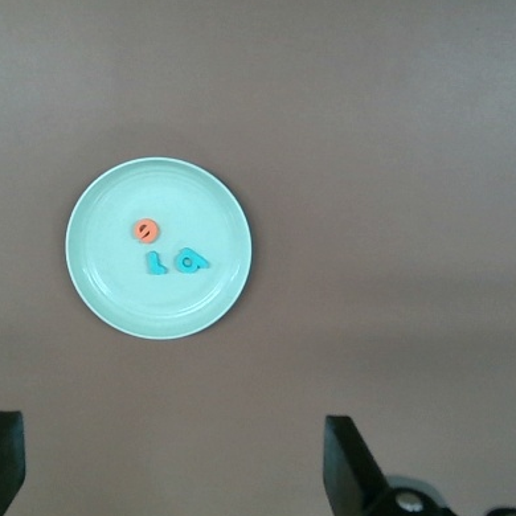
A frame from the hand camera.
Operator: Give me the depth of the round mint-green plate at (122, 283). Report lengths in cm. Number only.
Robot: 57.0
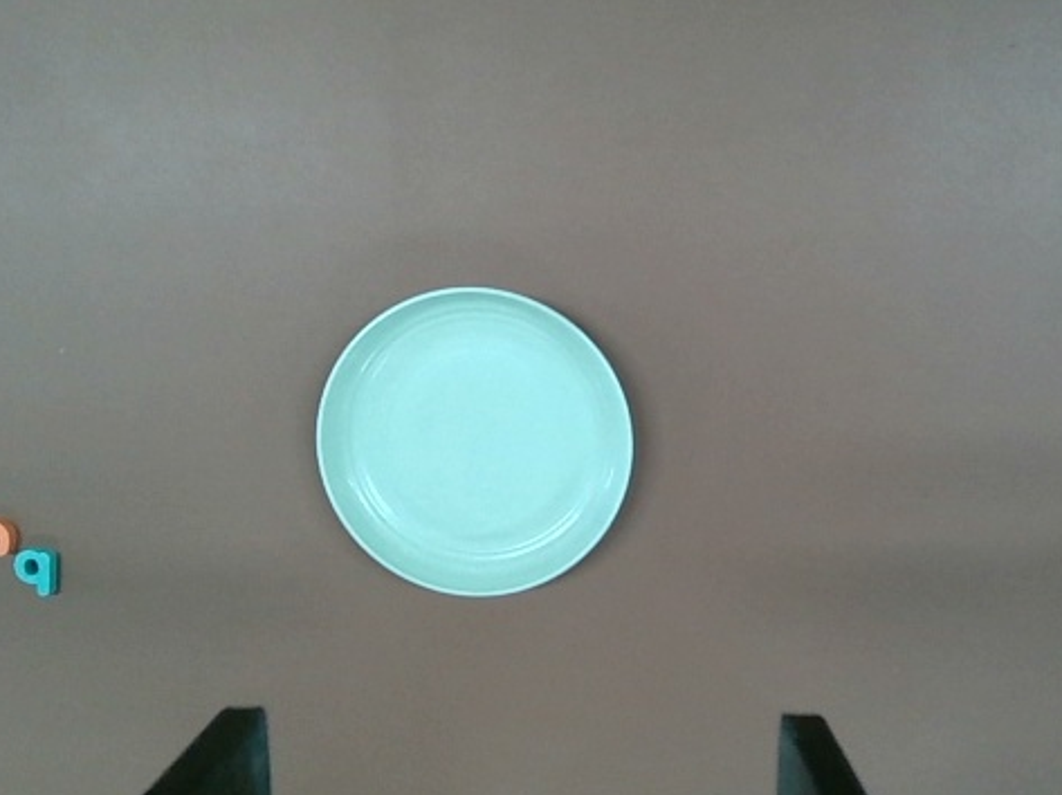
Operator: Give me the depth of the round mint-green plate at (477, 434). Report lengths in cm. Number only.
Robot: 56.0
